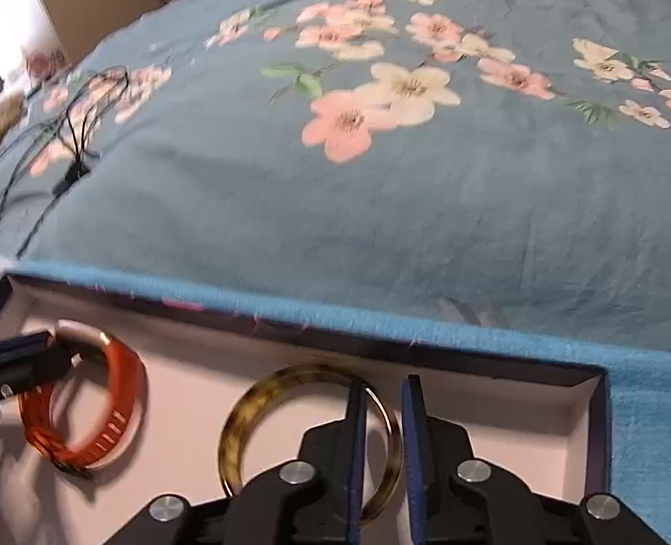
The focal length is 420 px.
how far away is the spot at 339,523 from the spot at 617,294
A: 17 centimetres
B: 25 centimetres
C: 38 centimetres
D: 58 centimetres
B
Check the photo: how much farther is the spot at 68,53 than the spot at 617,294?
A: 103 centimetres
B: 150 centimetres
C: 218 centimetres
B
Please tell me the depth of the spot at 434,45 as seen from the camera.
A: 13 centimetres
B: 43 centimetres
C: 29 centimetres
D: 19 centimetres
B
What is the true 3D distance from the spot at 68,53 to the spot at 89,50?
A: 14 centimetres
B: 23 centimetres
A
If you measured from the camera, would the spot at 108,350 or the spot at 89,50 be closer?
A: the spot at 108,350
B: the spot at 89,50
A
Figure out whether the spot at 470,130 or the spot at 339,523 is nearer the camera.
A: the spot at 339,523
B: the spot at 470,130
A
The spot at 108,350 is how far from the spot at 470,130?
A: 20 centimetres
B: 30 centimetres
B
